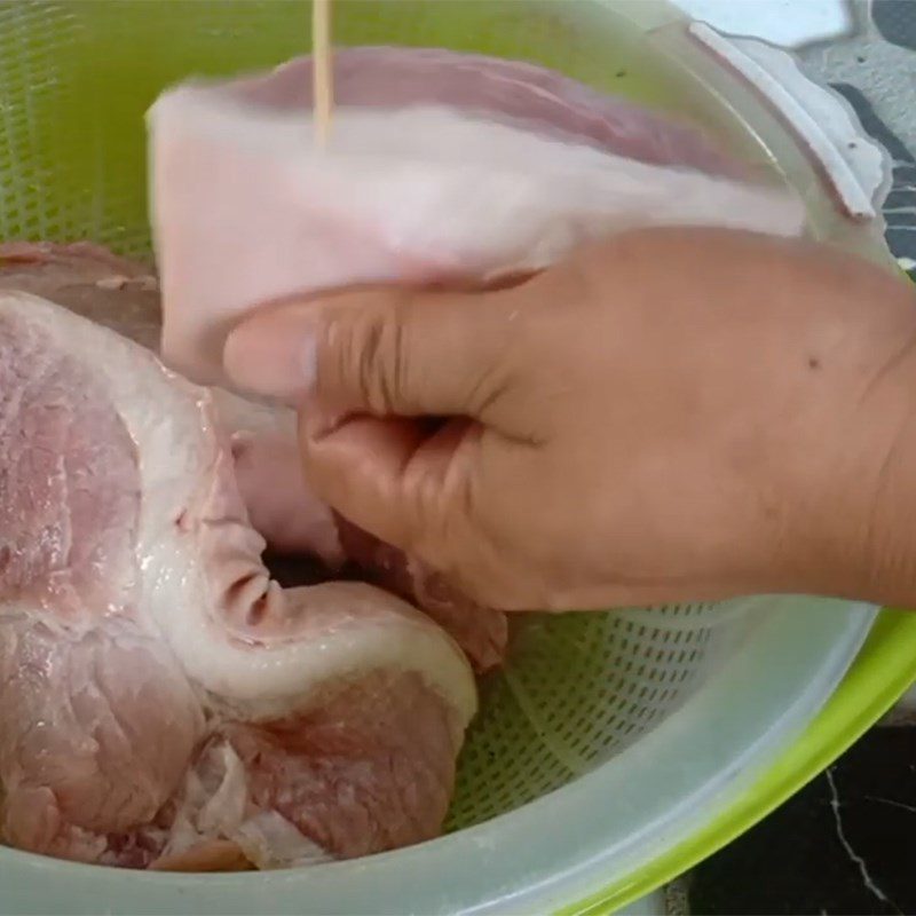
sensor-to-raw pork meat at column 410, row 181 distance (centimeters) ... 38.9
